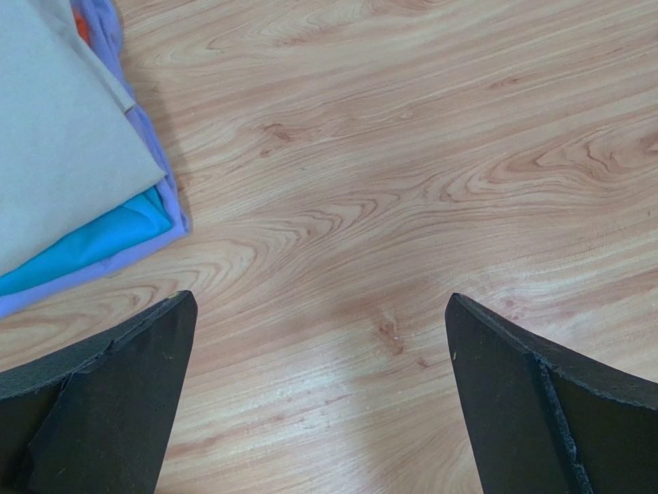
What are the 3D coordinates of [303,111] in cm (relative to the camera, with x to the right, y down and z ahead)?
(-2.1, -10.9, 36.1)

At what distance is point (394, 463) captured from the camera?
322mm

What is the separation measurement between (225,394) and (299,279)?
10.4cm

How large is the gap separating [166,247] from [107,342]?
0.270 metres

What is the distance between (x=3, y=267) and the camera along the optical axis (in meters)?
0.291

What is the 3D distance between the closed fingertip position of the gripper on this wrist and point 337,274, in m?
0.193

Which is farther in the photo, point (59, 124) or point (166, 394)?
point (59, 124)

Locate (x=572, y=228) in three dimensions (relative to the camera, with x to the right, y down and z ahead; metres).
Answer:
(0.183, -0.014, 0.335)

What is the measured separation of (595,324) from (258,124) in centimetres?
29.9

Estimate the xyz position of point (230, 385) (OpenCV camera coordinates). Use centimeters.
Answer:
(-7.5, 10.6, 33.7)

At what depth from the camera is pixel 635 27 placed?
35.1 cm

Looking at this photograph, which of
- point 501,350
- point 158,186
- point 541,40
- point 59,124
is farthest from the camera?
point 541,40

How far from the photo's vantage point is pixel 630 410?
61 mm

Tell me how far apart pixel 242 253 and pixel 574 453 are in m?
0.297

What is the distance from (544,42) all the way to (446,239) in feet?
0.582

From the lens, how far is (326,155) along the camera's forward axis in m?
0.355

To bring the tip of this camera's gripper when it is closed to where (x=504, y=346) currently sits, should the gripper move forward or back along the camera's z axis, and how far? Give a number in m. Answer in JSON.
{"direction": "back", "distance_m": 0.047}

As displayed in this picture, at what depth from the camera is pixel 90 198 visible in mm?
295

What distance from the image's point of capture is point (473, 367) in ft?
0.404

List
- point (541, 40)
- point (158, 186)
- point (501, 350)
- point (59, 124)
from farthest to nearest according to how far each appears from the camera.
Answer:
1. point (541, 40)
2. point (158, 186)
3. point (59, 124)
4. point (501, 350)

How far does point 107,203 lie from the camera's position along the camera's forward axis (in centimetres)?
30.1

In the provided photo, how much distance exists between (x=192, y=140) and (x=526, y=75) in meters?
0.272

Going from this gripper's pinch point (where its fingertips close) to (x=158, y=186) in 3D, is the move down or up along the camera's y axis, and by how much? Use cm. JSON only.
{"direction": "up", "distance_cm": 6.6}

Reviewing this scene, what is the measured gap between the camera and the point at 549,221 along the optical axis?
1.104 ft

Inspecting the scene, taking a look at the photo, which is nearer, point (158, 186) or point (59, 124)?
point (59, 124)

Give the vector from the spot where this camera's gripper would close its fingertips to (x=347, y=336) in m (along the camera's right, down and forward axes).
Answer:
(0.017, 0.047, 0.187)
